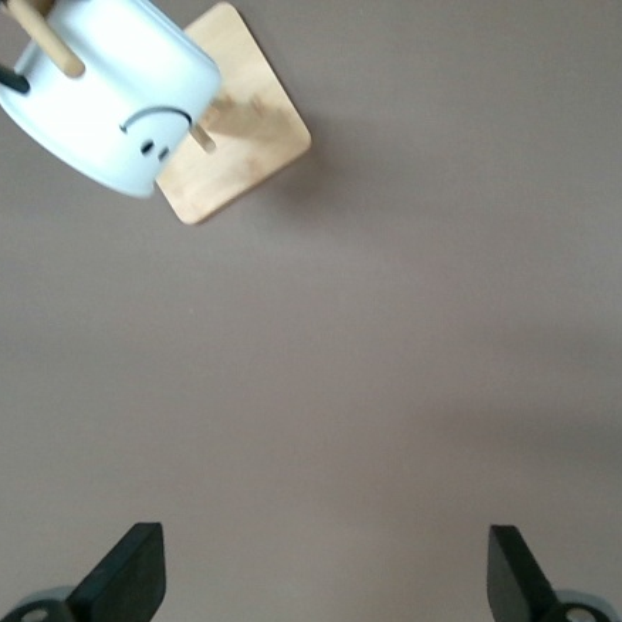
(1) Which side of the gripper, from the camera's view, would an incorrect description put the cup at (115, 121) on, left or right?
Solution: Right.
(2) Is more or less of the cup at (115, 121) found on the photo's left half than on its right half?
Solution: More.
